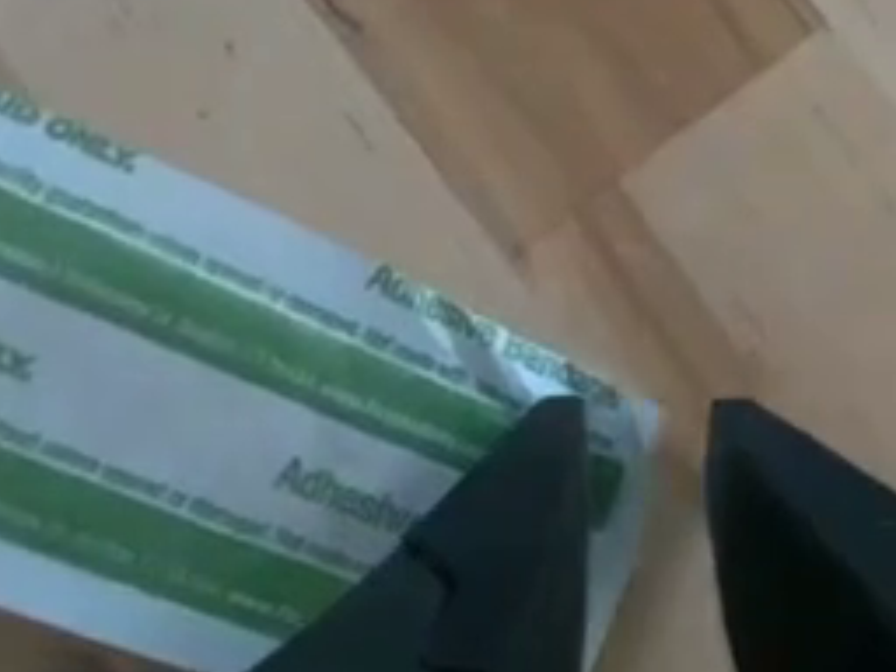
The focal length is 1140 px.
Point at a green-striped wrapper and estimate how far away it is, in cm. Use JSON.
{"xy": [78, 330], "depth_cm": 10.7}
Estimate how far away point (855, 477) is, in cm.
8.6
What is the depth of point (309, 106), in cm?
11.5
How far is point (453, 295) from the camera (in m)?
0.114
